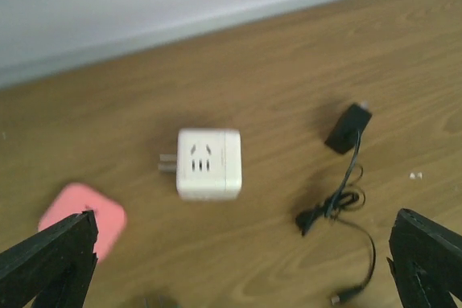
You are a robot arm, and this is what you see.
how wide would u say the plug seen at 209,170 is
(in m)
0.057
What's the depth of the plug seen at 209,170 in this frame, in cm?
27.7
